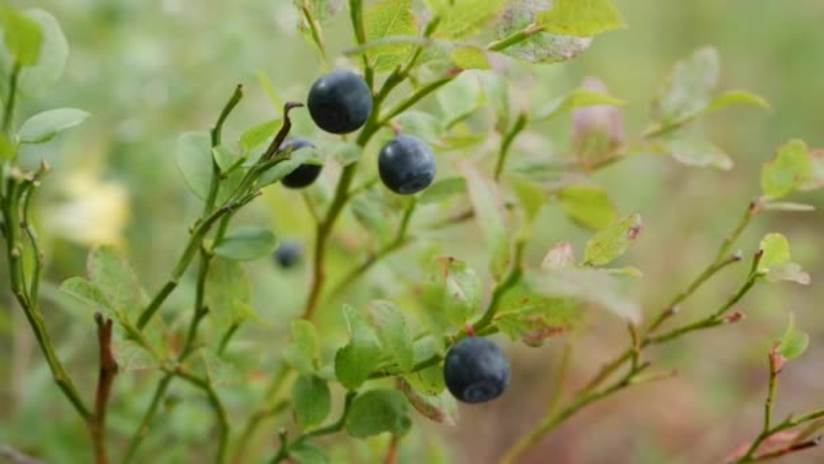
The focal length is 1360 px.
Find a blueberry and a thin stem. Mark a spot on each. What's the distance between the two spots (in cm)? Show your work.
Blueberry: pixel (339, 102), depth ~ 17.8 cm
Thin stem: pixel (503, 288), depth ~ 16.5 cm
Offset across the image ~ 3.2 cm
Depth offset = 17.8 - 16.5 = 1.3 cm
Straight-line distance = sqrt(offset across the image**2 + depth offset**2) = sqrt(3.2**2 + 1.3**2) = 3.5 cm
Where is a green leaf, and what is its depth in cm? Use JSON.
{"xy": [584, 289], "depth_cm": 15.2}
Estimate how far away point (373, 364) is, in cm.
19.0
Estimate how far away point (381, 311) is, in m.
0.185
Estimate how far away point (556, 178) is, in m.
0.232
